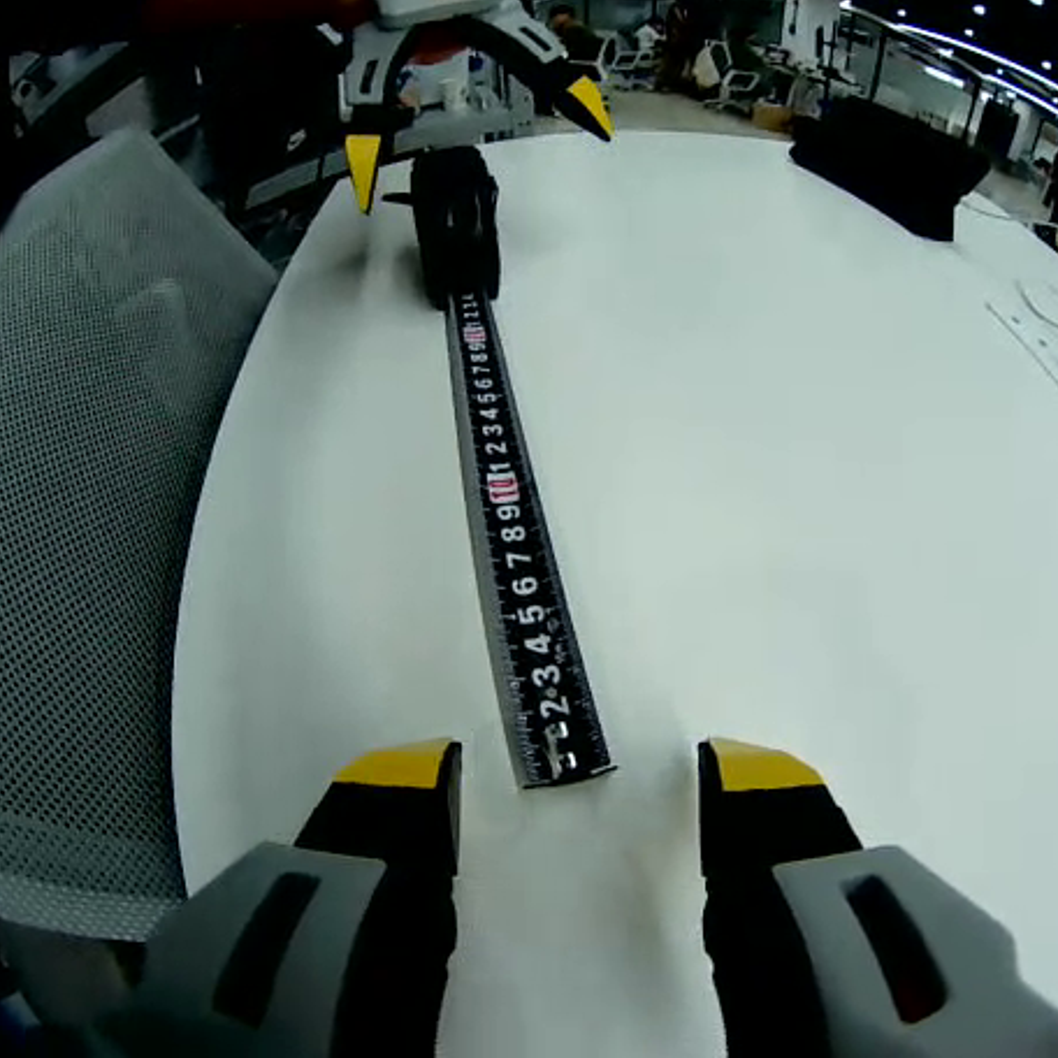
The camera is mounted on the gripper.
Estimate the tape measure's real width, not how big it looks in the image. I need it in m.
0.026 metres
Estimate the distance from the camera to the tape measure. I need it in m.
About 0.129 metres.
